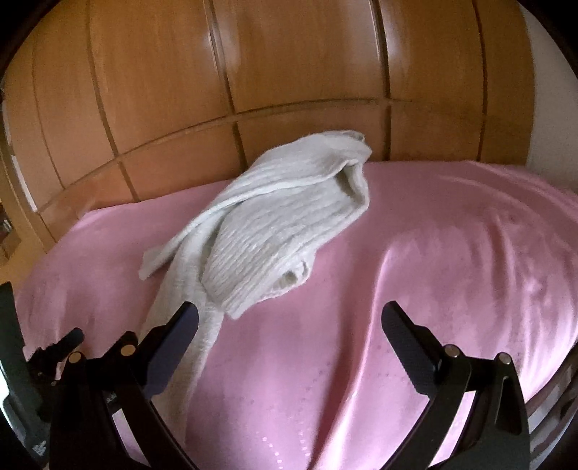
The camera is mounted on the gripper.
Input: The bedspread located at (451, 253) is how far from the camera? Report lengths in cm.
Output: 26.8 cm
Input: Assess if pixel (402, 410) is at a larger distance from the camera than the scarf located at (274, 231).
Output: no
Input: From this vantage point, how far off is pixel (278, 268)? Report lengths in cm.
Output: 25.4 cm
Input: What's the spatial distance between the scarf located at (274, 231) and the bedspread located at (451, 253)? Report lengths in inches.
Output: 10.1 in
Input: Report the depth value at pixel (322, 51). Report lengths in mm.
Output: 390 mm
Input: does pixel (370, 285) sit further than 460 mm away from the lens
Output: no
